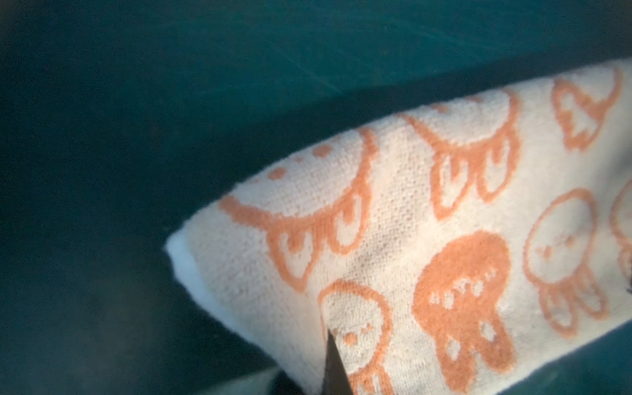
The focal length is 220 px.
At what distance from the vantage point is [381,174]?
7.2cm

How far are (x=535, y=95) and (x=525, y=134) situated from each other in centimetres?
2.0

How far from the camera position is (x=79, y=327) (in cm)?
7.4

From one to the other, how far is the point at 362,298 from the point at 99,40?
11.0 centimetres

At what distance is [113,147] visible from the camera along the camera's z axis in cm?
6.7

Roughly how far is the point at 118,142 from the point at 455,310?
5.22 inches

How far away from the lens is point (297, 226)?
0.225 ft

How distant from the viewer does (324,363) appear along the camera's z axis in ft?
0.222

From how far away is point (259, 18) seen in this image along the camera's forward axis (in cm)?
7.0

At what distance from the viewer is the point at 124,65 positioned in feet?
0.209

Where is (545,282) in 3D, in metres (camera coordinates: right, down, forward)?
(0.100, 0.031, 0.095)

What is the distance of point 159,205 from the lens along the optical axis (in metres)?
0.073

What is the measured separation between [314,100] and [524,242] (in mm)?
99

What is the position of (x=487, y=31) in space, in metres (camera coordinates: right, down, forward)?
(0.069, -0.065, 0.088)

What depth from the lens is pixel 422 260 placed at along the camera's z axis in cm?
8.3

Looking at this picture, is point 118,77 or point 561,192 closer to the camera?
point 118,77

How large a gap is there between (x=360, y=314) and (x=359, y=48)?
0.090 m

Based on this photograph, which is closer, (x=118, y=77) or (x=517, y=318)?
(x=118, y=77)

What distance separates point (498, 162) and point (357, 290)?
6.7cm

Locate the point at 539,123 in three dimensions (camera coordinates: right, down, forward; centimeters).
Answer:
(8.3, -2.8, 8.1)
